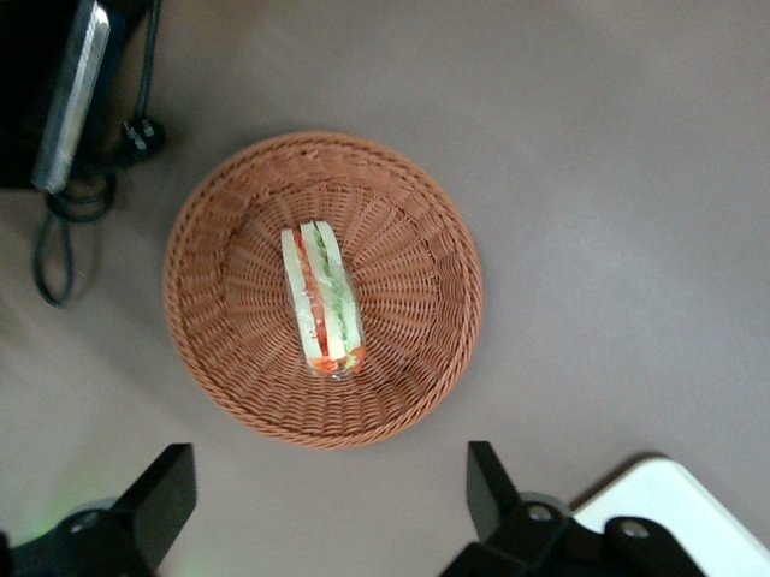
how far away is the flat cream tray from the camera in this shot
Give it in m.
0.480m
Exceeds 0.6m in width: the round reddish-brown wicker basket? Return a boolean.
False
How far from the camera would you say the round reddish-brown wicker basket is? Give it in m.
0.463m
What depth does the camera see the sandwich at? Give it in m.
0.379m
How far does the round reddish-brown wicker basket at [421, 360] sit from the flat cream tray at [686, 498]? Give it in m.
0.312m
